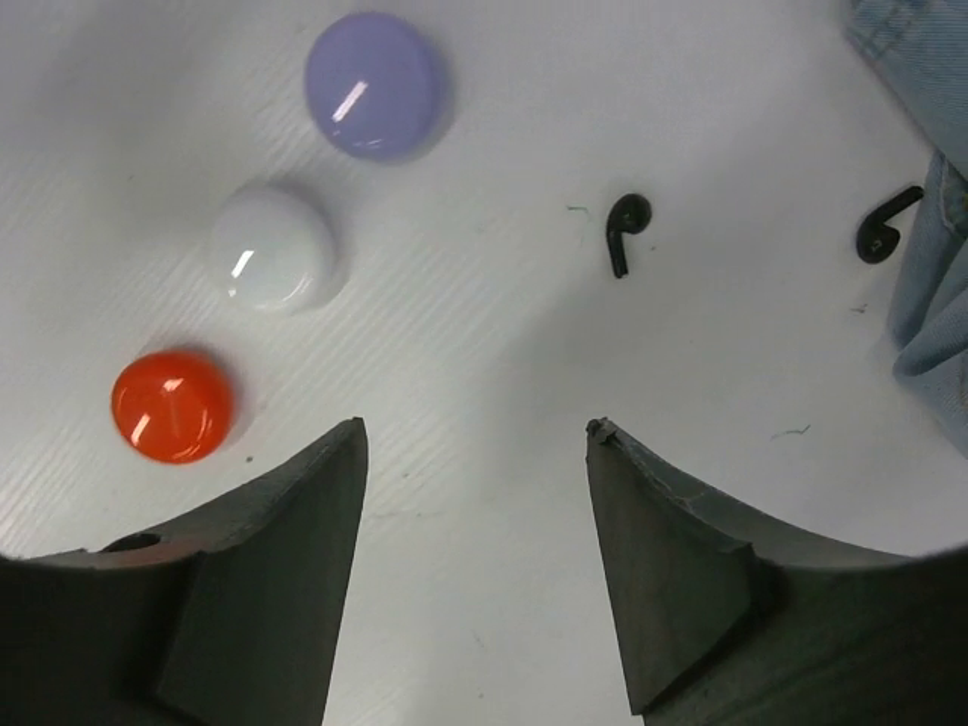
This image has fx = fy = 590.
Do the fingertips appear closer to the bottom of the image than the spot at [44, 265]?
Yes.
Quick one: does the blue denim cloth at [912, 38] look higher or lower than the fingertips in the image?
The blue denim cloth at [912, 38] is higher in the image.
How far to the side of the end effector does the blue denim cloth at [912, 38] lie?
Around 0.14 m right.
